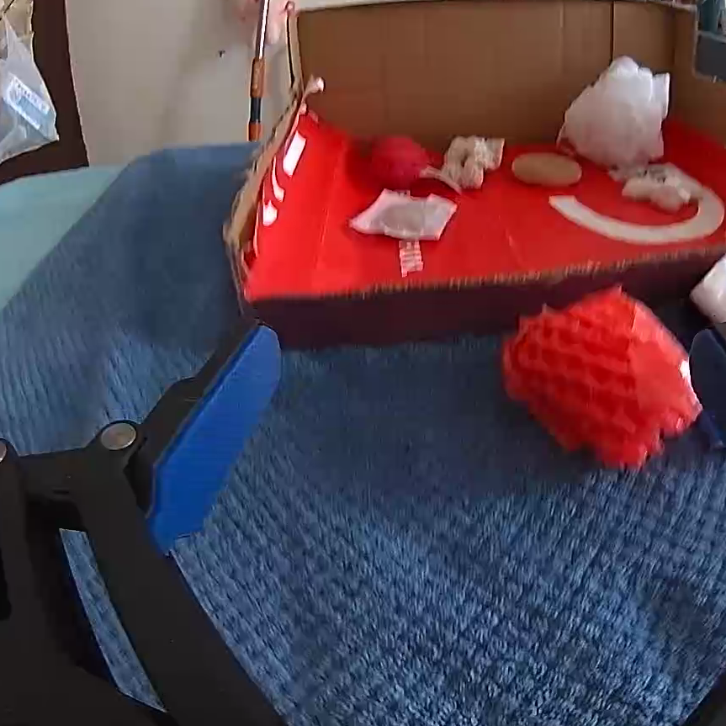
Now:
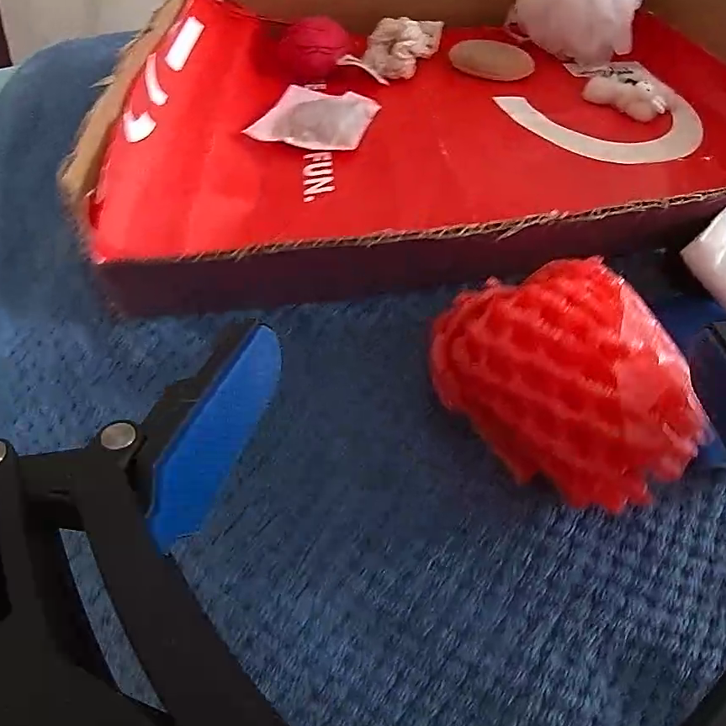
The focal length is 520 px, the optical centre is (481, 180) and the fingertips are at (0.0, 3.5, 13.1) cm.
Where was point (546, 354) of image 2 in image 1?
[581, 347]
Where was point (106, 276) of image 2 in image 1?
[254, 313]
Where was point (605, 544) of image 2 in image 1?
[634, 500]
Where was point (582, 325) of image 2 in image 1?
[606, 326]
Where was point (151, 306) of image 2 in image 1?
[284, 342]
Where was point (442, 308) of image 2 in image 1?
[509, 337]
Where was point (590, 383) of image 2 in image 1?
[611, 363]
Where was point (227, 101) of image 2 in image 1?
[331, 202]
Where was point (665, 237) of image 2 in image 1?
[681, 288]
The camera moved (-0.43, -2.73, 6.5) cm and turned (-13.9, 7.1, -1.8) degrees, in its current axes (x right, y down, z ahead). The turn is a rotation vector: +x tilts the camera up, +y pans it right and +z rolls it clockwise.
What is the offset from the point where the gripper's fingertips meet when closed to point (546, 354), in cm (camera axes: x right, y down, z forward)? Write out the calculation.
In image 1: (581, 347)
Lens distortion: small
Corrected for the turn = (581, 347) rotated by (13.9, -7.1, 1.8) degrees = (509, 216)
Shift in y = 216 − 354 = -138 px
Pixels from centre = 216 − 180 = 36 px
Depth = (focal length × move down − pixels from centre × move ahead) ÷ shift = (520 × (-2.73) − 36 × 6.5) ÷ (-138) = (-1419.6 − 234) ÷ (-138) = -1653.6 ÷ (-138) = 12.0 cm
Right of the camera ≈ 1.6 cm
Down from the camera ≈ 4.2 cm
Offset = (right, down, depth) − fingertips = (1.6, 4.2, 12.0) − (0.0, 3.5, 13.1) = (1.6, 0.7, -1.1) cm
If I closed now, would that point be between the fingertips? yes
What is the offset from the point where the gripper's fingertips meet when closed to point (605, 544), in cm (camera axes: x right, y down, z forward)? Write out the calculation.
In image 1: (634, 500)
Lens distortion: large, but it has little effect on this depth
Corrected for the turn = (634, 500) rotated by (13.9, -7.1, 1.8) degrees = (547, 343)
Shift in y = 343 − 544 = -201 px
Pixels from centre = 343 − 180 = 163 px
Depth = (focal length × move down − pixels from centre × move ahead) ÷ shift = (520 × (-2.73) − 163 × 6.5) ÷ (-201) = (-1419.6 − 1059.5) ÷ (-201) = -2479.1 ÷ (-201) = 12.3 cm
Right of the camera ≈ 3.7 cm
Down from the camera ≈ 10.8 cm
Offset = (right, down, depth) − fingertips = (3.7, 10.8, 12.3) − (0.0, 3.5, 13.1) = (3.7, 7.3, -0.8) cm
If I closed now, would that point be between the fingertips? no
